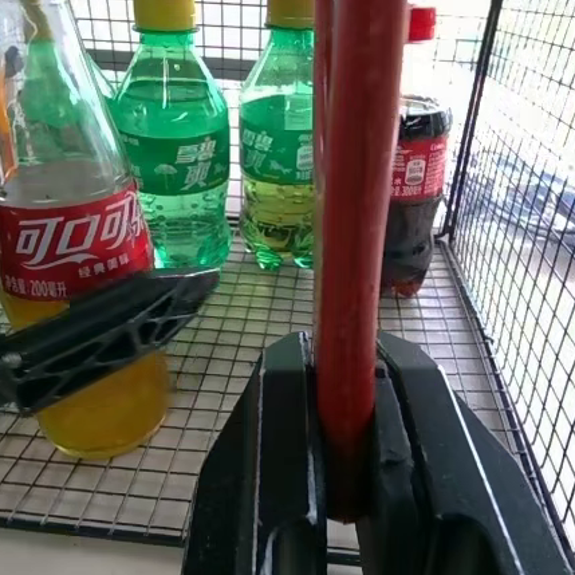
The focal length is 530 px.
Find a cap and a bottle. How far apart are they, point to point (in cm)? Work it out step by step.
Cap: at (164, 8), depth: about 25.8 cm
Bottle: at (276, 140), depth: about 29.3 cm
Gap across the image: about 7.8 cm
Depth gap = 29.3 - 25.8 = 3.5 cm
Straight-line distance = sqrt(gap across the image^2 + depth gap^2) = sqrt(7.8^2 + 3.5^2) = 8.5 cm
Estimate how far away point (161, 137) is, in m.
0.266
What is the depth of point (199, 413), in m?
0.243
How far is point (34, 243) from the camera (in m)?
0.178
